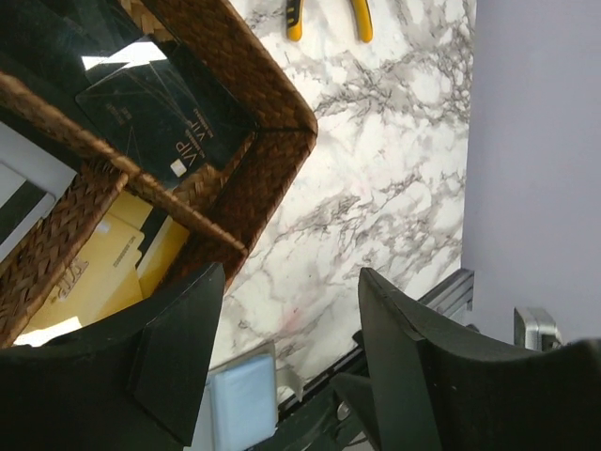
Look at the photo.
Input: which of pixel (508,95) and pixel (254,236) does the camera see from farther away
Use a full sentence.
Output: Seen from the camera, of pixel (508,95) and pixel (254,236) the further one is pixel (508,95).
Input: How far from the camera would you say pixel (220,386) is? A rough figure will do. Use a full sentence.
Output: Measured from the camera, pixel (220,386) is 342mm away.
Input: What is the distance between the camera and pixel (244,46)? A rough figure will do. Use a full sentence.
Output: In this image, the depth of pixel (244,46) is roughly 231mm.
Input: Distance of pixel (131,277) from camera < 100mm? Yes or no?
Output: no
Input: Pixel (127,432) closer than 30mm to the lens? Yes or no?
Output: no
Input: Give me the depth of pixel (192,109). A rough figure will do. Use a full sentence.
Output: Measured from the camera, pixel (192,109) is 277mm away.
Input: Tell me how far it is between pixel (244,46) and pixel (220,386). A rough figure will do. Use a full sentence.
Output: The Euclidean distance from pixel (244,46) to pixel (220,386) measures 288mm.
